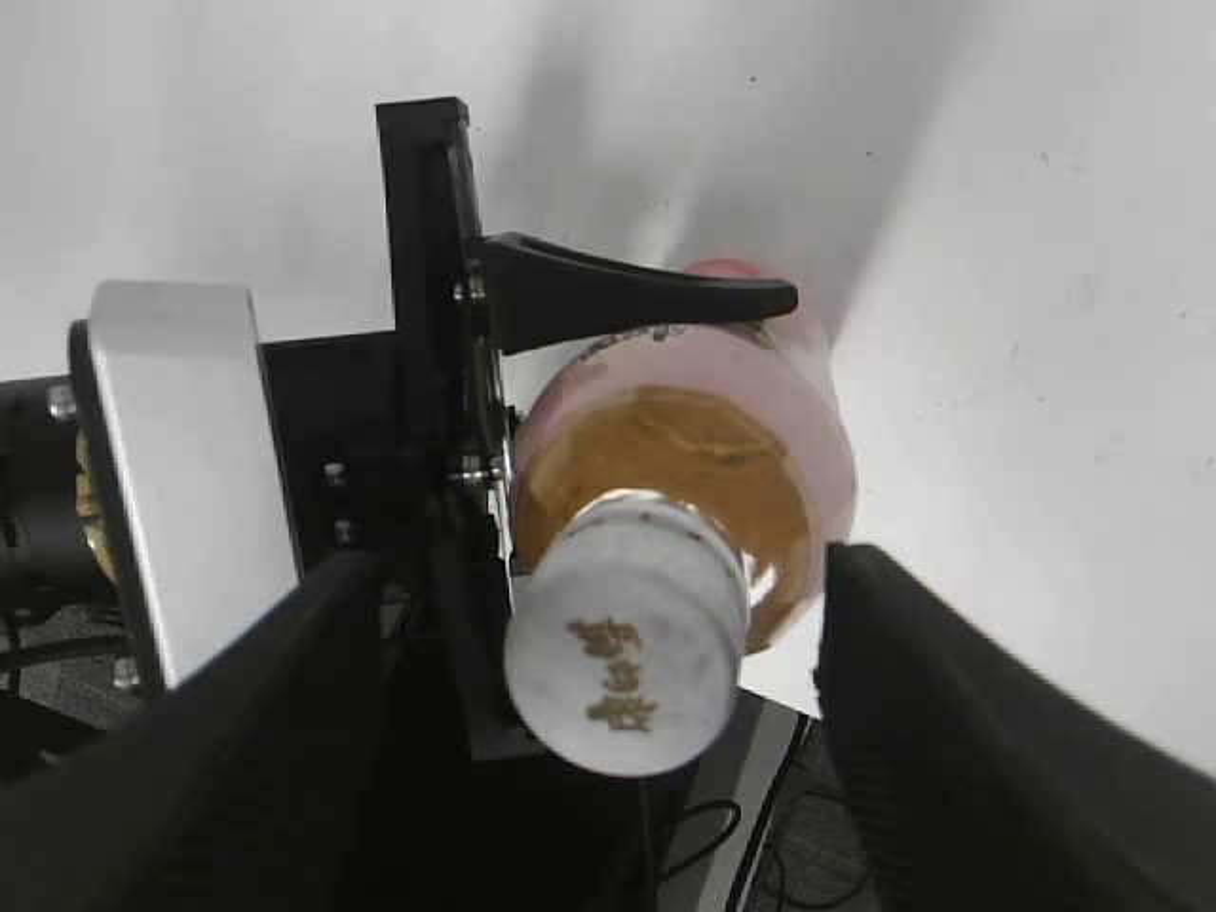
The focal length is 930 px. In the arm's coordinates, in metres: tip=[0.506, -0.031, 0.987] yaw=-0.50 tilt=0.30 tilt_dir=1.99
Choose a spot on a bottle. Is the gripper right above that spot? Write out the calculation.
Bottle: at (686, 483)
Going straight down, the gripper lands at: (603, 617)
Offset right in the picture ≈ 0.008 m
Offset up in the picture ≈ 0.011 m
Picture right, in the arm's axes = (cos(yaw), sin(yaw)) = (cos(-0.50), sin(-0.50)) = (0.878, -0.479)
Picture up, in the arm's axes = (-sin(yaw), cos(yaw)) = (0.479, 0.878)
Move = offset right × picture right + offset up × picture up = 0.008 × (0.878, -0.479) + 0.011 × (0.479, 0.878) = (0.012, 0.006) m
New position = tip + move = (0.506, -0.031) + (0.012, 0.006) = (0.518, -0.025) m
Distance to move = √(0.012² + 0.006²) = 0.013 m
Lined up (within 0.02 m)? 0.013 < 0.02, so yes
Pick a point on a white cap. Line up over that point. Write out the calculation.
White cap: at (627, 635)
Going straight down, the gripper lands at: (603, 617)
Offset right in the picture ≈ 0.005 m
Offset up in the picture ≈ 0.003 m
Picture right, in the arm's axes = (cos(yaw), sin(yaw)) = (cos(-0.50), sin(-0.50)) = (0.878, -0.479)
Picture up, in the arm's axes = (-sin(yaw), cos(yaw)) = (0.479, 0.878)
Move = offset right × picture right + offset up × picture up = 0.005 × (0.878, -0.479) + 0.003 × (0.479, 0.878) = (0.006, 0.000) m
New position = tip + move = (0.506, -0.031) + (0.006, 0.000) = (0.512, -0.031) m
Distance to move = √(0.006² + 0.000²) = 0.006 m
Already lined up (within 0.02 m)? 0.006 < 0.02, so yes
